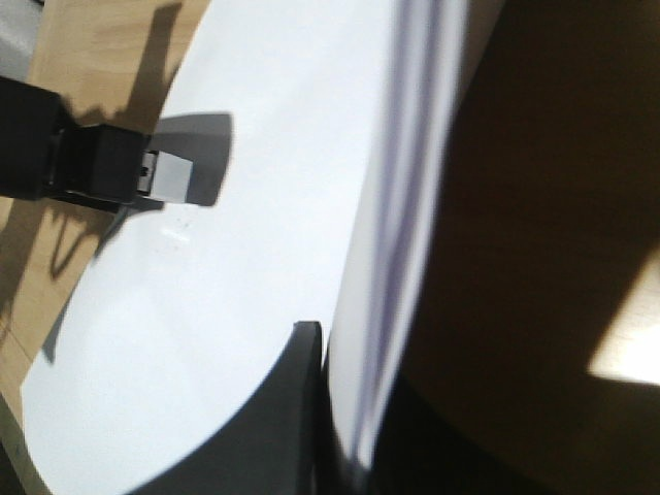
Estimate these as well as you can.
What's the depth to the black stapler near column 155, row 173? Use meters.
roughly 0.188 meters
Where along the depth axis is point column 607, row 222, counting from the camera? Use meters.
roughly 0.115 meters
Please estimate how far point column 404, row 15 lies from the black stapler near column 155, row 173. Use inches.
roughly 4.3 inches
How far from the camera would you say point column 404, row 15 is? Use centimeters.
roughly 18.6 centimeters
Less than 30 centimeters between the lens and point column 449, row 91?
yes
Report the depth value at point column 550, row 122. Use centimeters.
roughly 12.7 centimeters
